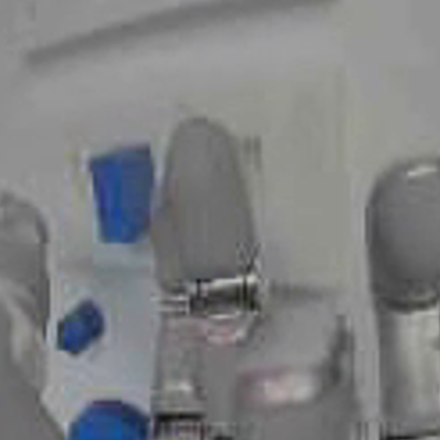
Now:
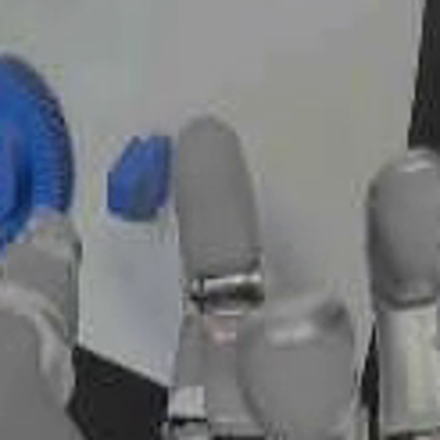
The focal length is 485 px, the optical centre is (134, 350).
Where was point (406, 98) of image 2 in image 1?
out of view
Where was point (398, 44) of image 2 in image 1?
out of view
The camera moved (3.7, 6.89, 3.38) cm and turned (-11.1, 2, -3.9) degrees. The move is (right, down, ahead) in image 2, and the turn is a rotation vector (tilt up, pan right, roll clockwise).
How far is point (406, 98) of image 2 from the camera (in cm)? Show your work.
Match in image 1: out of view, so can't triangulate
Depth ≈ 10.6 cm
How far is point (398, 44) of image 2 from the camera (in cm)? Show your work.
Match in image 1: out of view, so can't triangulate
Depth ≈ 10.1 cm
